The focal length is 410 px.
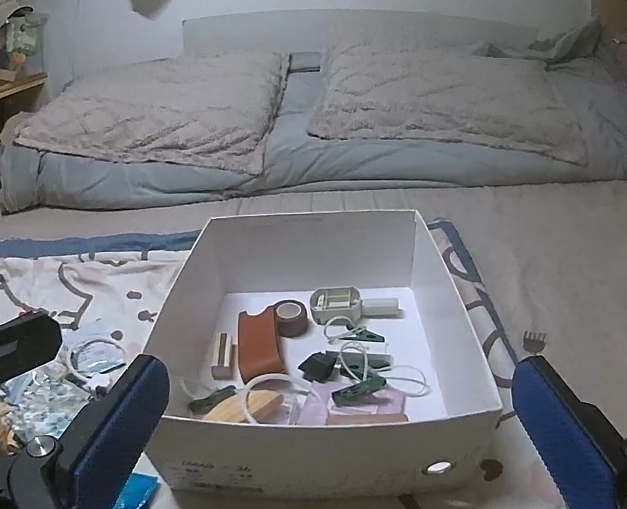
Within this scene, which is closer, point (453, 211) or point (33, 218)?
point (453, 211)

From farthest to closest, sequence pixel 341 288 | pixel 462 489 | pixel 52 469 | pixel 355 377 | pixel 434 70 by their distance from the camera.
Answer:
pixel 434 70 → pixel 341 288 → pixel 355 377 → pixel 462 489 → pixel 52 469

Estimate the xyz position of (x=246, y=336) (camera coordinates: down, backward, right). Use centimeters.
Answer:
(9.0, -43.9, -7.4)

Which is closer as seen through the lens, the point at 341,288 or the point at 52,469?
the point at 52,469

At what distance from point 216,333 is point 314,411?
0.561 ft

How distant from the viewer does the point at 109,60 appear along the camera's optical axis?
1.131m

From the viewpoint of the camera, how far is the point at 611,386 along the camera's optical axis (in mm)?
348

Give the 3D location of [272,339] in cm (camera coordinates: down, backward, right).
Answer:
(9.1, -42.6, -4.4)

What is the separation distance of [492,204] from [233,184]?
0.550 metres

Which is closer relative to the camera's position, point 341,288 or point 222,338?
point 222,338

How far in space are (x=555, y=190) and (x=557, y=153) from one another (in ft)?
0.318

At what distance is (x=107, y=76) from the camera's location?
3.281ft

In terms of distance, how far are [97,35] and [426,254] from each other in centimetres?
129.4

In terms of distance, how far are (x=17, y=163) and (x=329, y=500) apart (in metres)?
1.014

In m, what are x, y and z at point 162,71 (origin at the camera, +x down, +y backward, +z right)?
(-0.513, -1.019, -0.437)

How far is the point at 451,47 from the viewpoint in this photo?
3.518 ft

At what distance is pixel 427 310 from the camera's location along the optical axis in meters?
0.444

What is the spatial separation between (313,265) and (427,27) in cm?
96.6

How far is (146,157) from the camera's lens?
87.2 cm

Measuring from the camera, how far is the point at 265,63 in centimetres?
102.5

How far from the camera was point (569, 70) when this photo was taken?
98.7 centimetres

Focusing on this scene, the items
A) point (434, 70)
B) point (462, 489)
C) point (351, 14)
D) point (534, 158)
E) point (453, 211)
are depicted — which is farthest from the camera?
point (351, 14)

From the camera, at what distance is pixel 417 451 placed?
248mm
